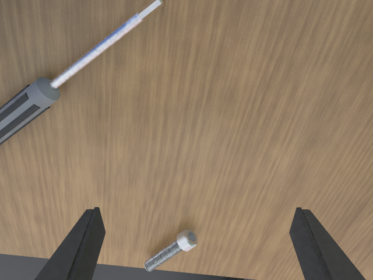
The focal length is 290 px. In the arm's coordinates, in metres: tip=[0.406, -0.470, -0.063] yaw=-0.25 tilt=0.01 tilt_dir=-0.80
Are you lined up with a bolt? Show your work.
Bolt: pixel (181, 243)
Going straight down, the gripper lands at: (195, 169)
Error right in the picture: about -0.009 m
Error up in the picture: about -0.054 m
Picture right, in the arm's axes = (cos(yaw), sin(yaw)) = (cos(-0.25), sin(-0.25)) = (0.969, -0.247)
Picture up, in the arm's axes = (-sin(yaw), cos(yaw)) = (0.247, 0.969)
Move = error right * picture right + error up * picture up = -0.009 * (0.969, -0.247) + (-0.054) * (0.247, 0.969) = (-0.022, -0.050) m
Goal = tip + move = (0.406, -0.470) + (-0.022, -0.050) = (0.384, -0.520) m
Distance to move = sqrt((-0.022)^2 + (-0.050)^2) = 0.055 m
Lined up (within 0.02 m)? 0.055 >= 0.02, so no
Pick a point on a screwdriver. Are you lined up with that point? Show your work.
Screwdriver: pixel (49, 89)
Going straight down, the gripper lands at: (195, 169)
Error right in the picture: about -0.064 m
Error up in the picture: about 0.055 m
Picture right, in the arm's axes = (cos(yaw), sin(yaw)) = (cos(-0.25), sin(-0.25)) = (0.969, -0.247)
Picture up, in the arm's axes = (-sin(yaw), cos(yaw)) = (0.247, 0.969)
Move = error right * picture right + error up * picture up = -0.064 * (0.969, -0.247) + 0.055 * (0.247, 0.969) = (-0.048, 0.069) m
Goal = tip + move = (0.406, -0.470) + (-0.048, 0.069) = (0.358, -0.401) m
Distance to move = sqrt((-0.048)^2 + 0.069^2) = 0.084 m
Lined up (within 0.02 m)? 0.084 >= 0.02, so no
